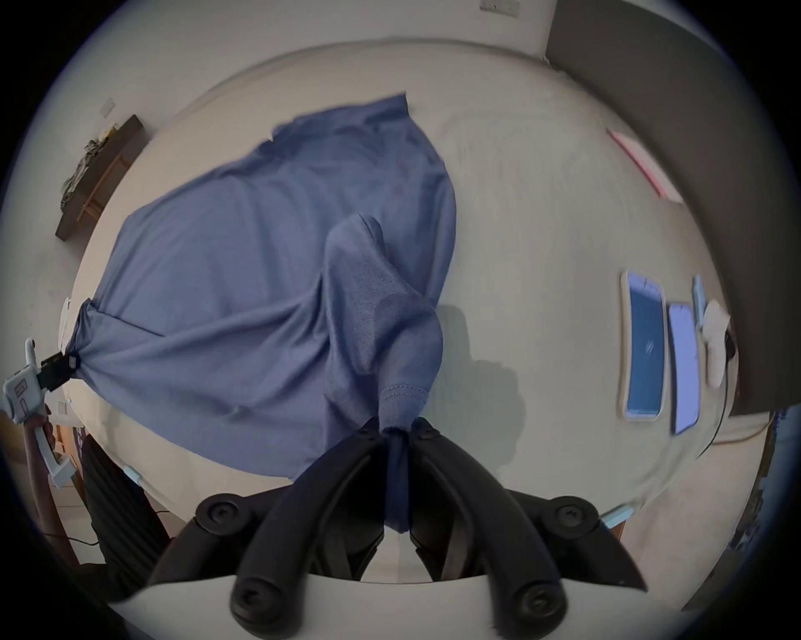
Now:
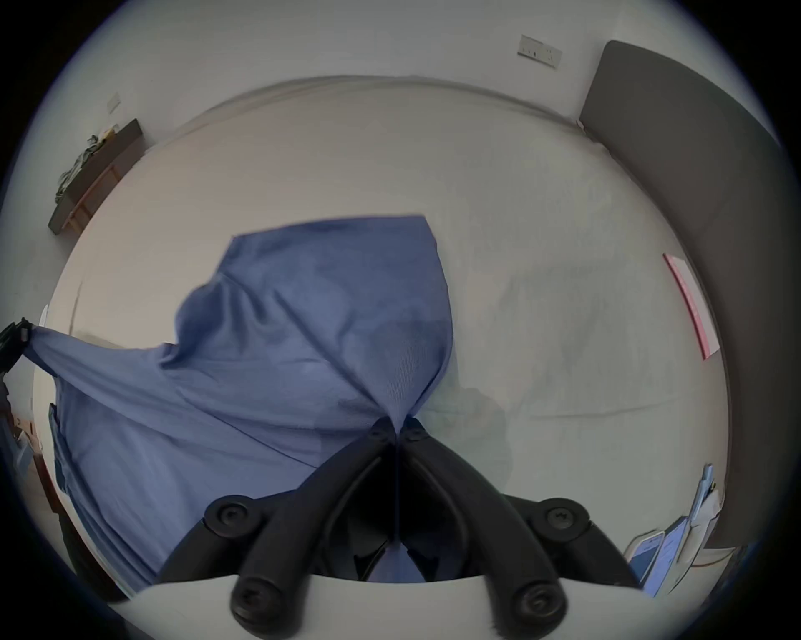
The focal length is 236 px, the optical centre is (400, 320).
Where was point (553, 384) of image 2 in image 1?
[493, 145]
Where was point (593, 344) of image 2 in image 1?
[523, 137]
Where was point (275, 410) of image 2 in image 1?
[332, 157]
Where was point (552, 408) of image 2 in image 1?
[495, 153]
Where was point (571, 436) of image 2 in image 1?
[514, 166]
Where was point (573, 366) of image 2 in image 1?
[507, 141]
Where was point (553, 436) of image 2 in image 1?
[500, 163]
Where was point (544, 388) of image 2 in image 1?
[487, 145]
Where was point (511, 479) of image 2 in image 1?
[476, 176]
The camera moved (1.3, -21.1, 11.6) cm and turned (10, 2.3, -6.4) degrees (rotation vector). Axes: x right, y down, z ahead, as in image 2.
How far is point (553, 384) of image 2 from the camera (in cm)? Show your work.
Same point in image 1: (493, 145)
Lens distortion: too large to triangulate
Depth: about 15.1 cm
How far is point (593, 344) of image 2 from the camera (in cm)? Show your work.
Same point in image 1: (523, 137)
Lens distortion: too large to triangulate
Depth: about 16.5 cm
